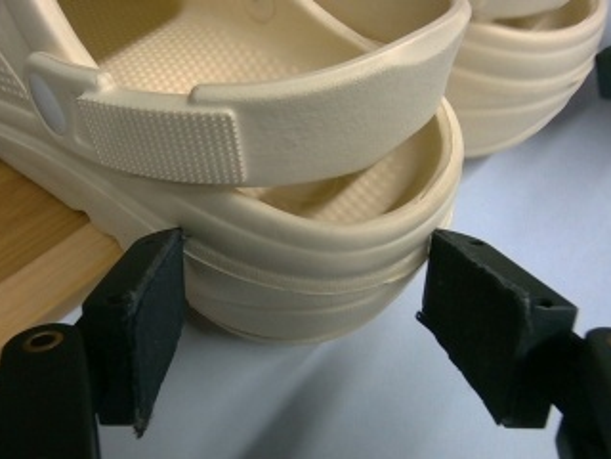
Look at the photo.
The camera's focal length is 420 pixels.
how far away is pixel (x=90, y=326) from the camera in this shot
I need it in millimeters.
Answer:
approximately 65 millimeters
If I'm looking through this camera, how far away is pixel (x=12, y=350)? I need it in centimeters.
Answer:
approximately 5.9 centimeters
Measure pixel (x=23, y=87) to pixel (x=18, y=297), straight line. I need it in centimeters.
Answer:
approximately 7.0 centimeters
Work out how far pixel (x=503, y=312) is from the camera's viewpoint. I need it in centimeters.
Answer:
approximately 7.6 centimeters
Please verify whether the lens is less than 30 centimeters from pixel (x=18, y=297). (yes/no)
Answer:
yes
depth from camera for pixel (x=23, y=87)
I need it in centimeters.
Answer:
approximately 10.0 centimeters
